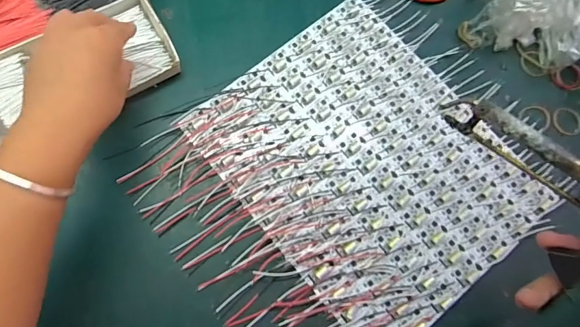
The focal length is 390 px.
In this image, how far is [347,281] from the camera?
36.2 centimetres

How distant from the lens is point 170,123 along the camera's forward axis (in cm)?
37.3

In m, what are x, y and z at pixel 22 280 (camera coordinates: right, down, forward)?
(-0.177, 0.078, 0.234)

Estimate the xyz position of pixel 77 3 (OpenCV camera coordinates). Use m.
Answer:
(-0.217, -0.164, 0.376)

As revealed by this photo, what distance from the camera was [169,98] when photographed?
1.247 ft

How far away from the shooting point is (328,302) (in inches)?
14.03

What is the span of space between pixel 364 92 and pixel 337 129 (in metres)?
0.049

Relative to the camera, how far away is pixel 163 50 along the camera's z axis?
0.382 m

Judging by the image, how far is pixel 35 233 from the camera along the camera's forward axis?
240 millimetres

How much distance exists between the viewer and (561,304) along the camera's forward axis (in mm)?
301

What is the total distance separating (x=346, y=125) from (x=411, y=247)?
129 mm

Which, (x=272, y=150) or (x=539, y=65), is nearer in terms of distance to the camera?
(x=272, y=150)

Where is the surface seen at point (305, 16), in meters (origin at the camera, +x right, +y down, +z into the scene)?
(0.013, -0.157, 0.432)

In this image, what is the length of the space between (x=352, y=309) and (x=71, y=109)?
0.916 ft

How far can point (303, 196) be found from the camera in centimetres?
37.4

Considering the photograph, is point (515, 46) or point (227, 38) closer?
point (227, 38)

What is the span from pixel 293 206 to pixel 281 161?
45 mm

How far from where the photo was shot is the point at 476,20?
0.435m

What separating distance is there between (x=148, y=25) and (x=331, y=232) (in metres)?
0.275

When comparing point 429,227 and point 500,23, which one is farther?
point 500,23

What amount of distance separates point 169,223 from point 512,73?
0.379m
